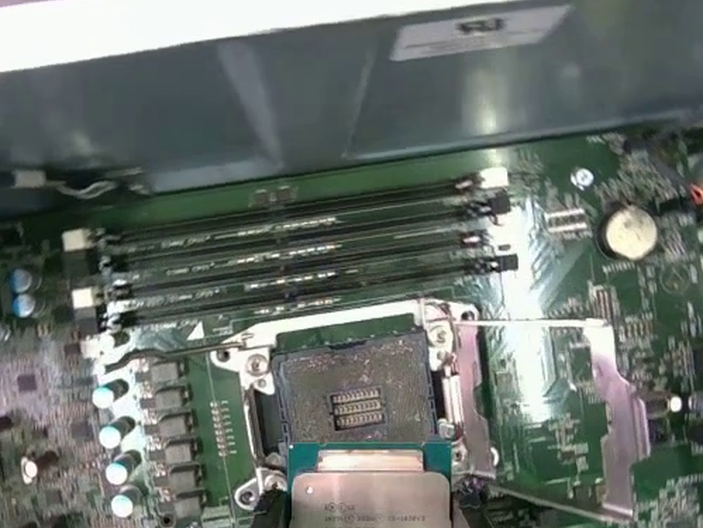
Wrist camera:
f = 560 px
How far are the coin battery at (627,230) and the spot at (76,279) from each other in centimetres?
Answer:
20.3 cm
How much distance lies between the spot at (292,386) and the spot at (130,423), point to point in centimetres?
Answer:
6.4 cm
Check whether the distance from the camera to the coin battery at (627,230) exceeds 27 cm. Yes or no?
Answer:
no
Length of the straight line joining the spot at (0,195) and the spot at (519,504) in centimetres?
Answer:
21.2 cm
Say the depth of the spot at (76,279). Measure in centimetres.
Answer:
19.2 cm
